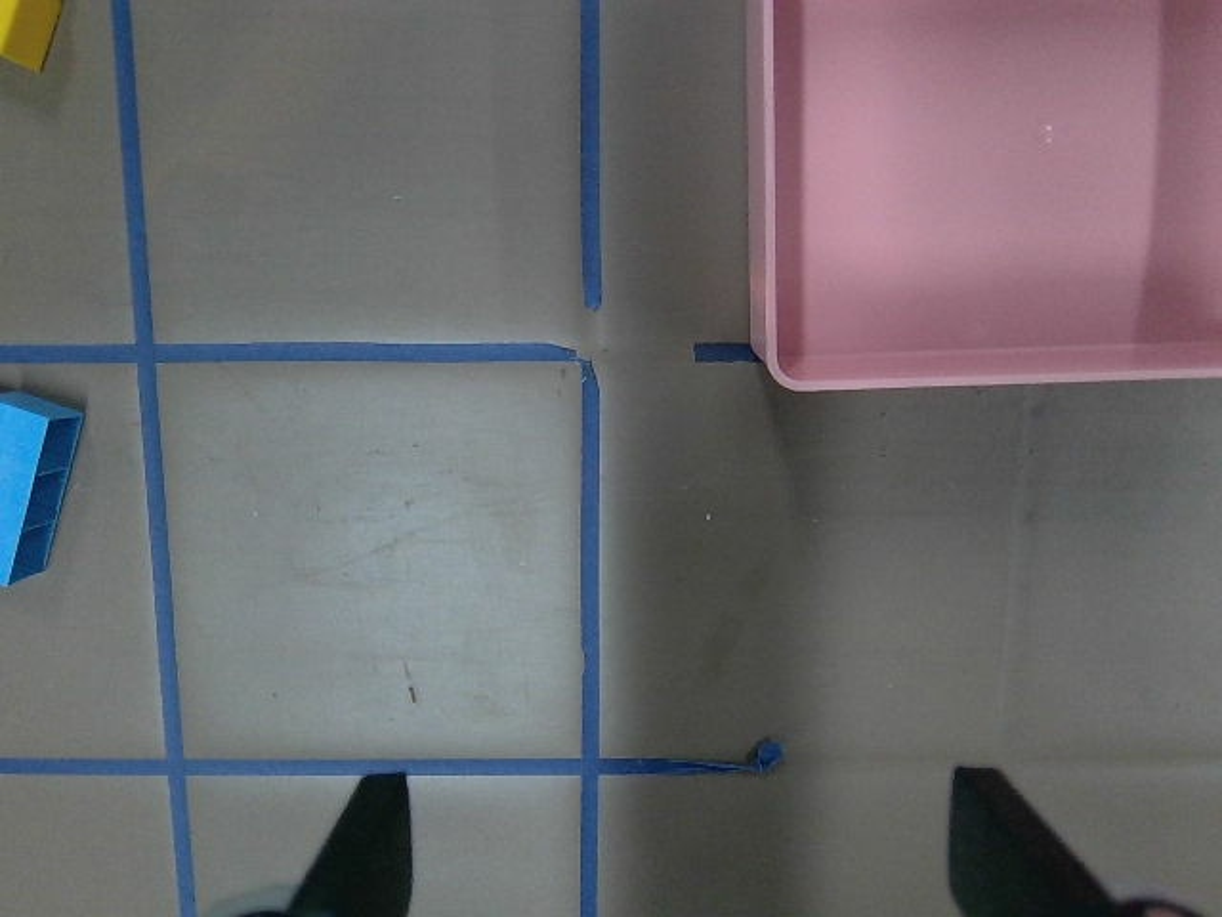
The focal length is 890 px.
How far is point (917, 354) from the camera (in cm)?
47.8
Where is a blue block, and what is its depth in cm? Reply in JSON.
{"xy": [41, 430], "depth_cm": 45.4}
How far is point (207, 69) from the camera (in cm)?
45.7
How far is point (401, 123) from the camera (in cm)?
46.1
